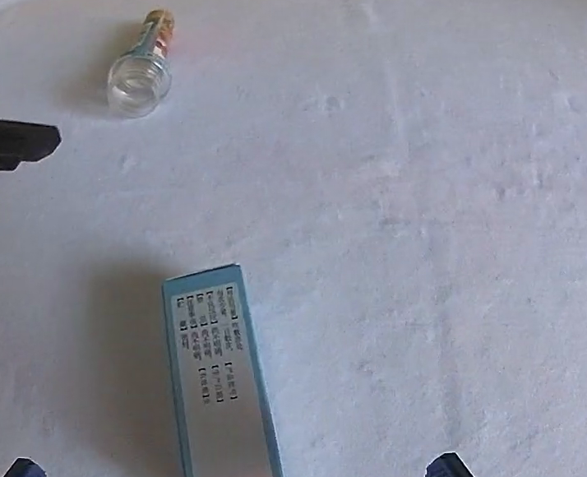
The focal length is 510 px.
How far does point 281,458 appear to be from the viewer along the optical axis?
0.144 metres

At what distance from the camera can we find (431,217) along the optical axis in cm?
19.4

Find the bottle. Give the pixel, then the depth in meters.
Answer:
[145, 68], 0.226 meters

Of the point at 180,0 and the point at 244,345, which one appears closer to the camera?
the point at 244,345

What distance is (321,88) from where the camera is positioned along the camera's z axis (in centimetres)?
24.3

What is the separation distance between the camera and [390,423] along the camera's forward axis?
149 mm

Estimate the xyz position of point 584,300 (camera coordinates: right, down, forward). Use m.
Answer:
(0.112, 0.019, 0.169)

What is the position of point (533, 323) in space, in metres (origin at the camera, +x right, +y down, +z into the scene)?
(0.087, 0.027, 0.165)

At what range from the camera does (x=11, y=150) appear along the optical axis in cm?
14.8

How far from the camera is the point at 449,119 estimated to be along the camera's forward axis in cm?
22.6

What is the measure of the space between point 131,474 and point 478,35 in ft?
0.936

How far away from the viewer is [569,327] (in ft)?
0.534

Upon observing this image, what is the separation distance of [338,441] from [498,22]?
267mm

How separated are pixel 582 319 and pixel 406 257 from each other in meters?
0.072

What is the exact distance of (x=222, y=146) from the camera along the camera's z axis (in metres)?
0.224

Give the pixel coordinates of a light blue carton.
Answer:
(225, 397)

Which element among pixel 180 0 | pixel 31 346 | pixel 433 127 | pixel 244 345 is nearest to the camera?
pixel 244 345

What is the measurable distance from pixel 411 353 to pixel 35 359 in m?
0.138

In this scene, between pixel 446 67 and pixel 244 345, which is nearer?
pixel 244 345
